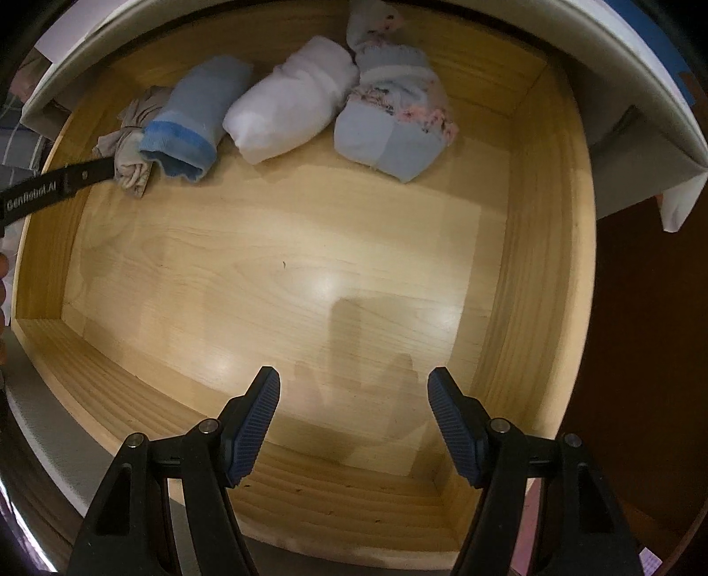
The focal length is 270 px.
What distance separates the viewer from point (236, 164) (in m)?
0.188

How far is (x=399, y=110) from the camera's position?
0.489 feet

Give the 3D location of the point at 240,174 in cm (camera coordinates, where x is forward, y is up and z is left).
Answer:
(18.7, 10.8, 8.9)

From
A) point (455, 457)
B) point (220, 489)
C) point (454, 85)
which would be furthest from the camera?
point (454, 85)

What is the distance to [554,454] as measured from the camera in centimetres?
6.0

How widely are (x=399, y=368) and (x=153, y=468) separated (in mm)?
153

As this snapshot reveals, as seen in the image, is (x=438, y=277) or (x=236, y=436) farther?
(x=438, y=277)

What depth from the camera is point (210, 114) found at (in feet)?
0.486

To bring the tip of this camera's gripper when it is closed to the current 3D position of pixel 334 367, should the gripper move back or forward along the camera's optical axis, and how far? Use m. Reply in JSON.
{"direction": "forward", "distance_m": 0.050}

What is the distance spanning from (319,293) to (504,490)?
0.154 metres

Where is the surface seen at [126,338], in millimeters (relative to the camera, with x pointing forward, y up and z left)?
(200, -31, 223)

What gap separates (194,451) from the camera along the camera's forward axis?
6.0cm

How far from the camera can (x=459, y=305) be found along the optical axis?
0.566 feet

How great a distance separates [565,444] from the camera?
0.199 ft

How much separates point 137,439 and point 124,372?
0.208m

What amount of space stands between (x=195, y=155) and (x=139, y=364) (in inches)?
7.71

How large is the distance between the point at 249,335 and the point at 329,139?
16.0 centimetres

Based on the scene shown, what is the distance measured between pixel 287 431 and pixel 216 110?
0.838 feet

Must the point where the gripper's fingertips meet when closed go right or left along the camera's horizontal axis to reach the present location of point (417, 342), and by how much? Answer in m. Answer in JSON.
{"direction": "right", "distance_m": 0.044}

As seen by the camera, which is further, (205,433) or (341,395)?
(341,395)

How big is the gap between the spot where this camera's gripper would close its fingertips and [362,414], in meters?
0.064

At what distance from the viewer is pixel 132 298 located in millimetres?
199

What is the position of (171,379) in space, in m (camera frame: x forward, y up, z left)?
(0.195, -0.064, 0.159)

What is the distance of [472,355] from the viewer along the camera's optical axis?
175mm

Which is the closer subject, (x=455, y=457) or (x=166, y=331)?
(x=455, y=457)

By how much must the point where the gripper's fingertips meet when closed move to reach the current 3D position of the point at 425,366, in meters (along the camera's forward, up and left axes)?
(0.046, -0.004, -0.050)

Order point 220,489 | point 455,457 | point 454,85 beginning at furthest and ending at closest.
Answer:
point 454,85
point 455,457
point 220,489
